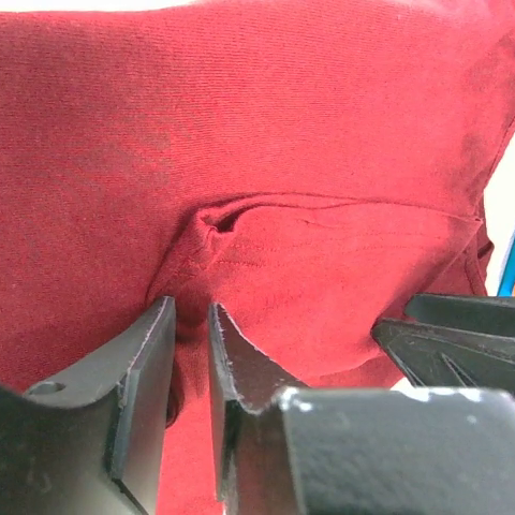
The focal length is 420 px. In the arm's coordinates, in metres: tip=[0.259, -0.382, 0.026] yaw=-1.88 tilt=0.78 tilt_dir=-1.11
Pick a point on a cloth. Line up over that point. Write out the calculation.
Cloth: at (282, 160)
Where the gripper would land: (188, 310)
Gap right in the image: about 0.037 m
Gap up in the image: about 0.050 m
Image right, in the arm's axes = (cos(yaw), sin(yaw)) = (cos(-1.88), sin(-1.88)) = (-0.304, -0.953)
Image up, in the arm's axes = (-sin(yaw), cos(yaw)) = (0.953, -0.304)
Move = gap right * image right + gap up * image up = 0.037 * (-0.304, -0.953) + 0.050 * (0.953, -0.304) = (0.036, -0.050) m
Goal = tip + move = (0.259, -0.382) + (0.036, -0.050) = (0.295, -0.432) m
Length of the move = sqrt(0.036^2 + (-0.050)^2) = 0.062 m
Already lined up (within 0.02 m)? 0.062 >= 0.02, so no
